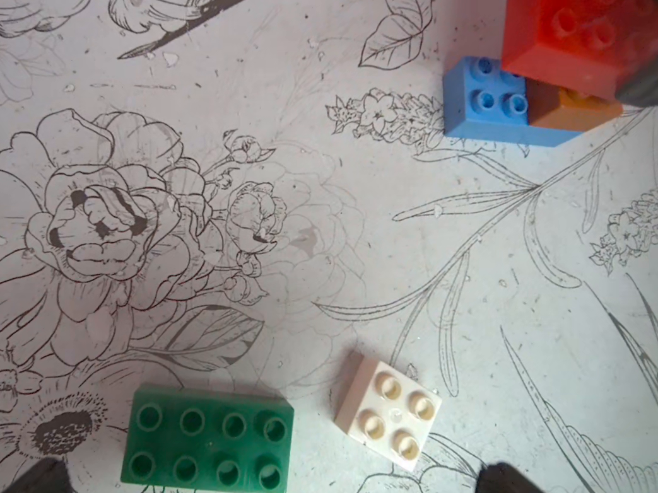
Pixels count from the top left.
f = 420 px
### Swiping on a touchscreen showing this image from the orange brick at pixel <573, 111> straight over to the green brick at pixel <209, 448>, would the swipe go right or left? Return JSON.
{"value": "left"}

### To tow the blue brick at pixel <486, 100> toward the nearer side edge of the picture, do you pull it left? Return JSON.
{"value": "no"}

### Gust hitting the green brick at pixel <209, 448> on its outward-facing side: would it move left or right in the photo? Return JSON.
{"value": "right"}

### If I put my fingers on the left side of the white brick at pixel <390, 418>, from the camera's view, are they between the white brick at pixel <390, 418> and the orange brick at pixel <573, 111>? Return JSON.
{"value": "no"}

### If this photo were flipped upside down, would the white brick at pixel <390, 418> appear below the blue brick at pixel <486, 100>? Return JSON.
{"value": "no"}

